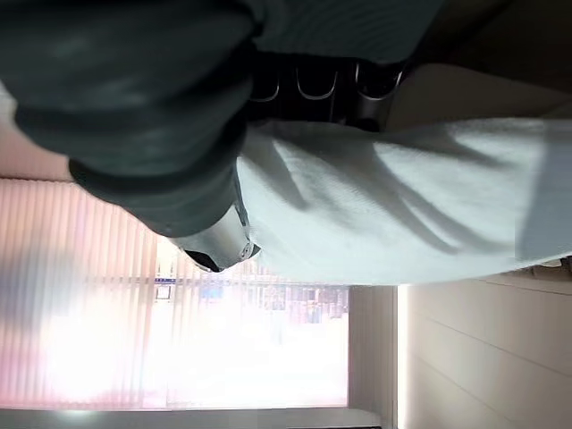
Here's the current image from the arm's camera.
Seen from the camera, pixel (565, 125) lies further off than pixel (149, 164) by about 24mm.
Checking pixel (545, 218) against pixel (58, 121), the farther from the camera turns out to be pixel (545, 218).
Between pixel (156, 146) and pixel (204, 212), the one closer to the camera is pixel (156, 146).
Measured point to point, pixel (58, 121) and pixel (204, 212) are 50mm apart.
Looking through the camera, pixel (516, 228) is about 116mm away.
